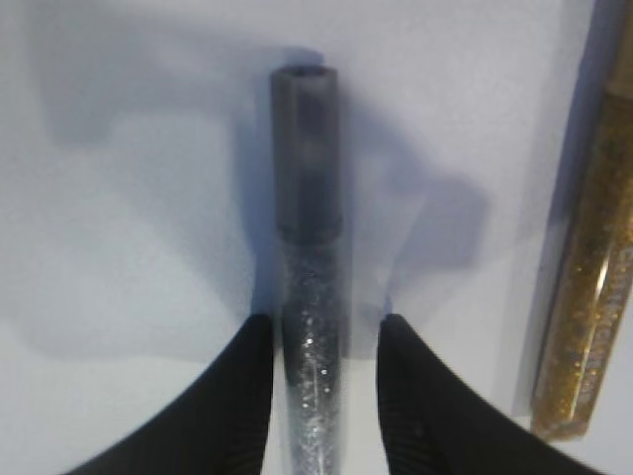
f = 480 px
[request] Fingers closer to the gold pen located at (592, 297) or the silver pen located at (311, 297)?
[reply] My pick is the silver pen.
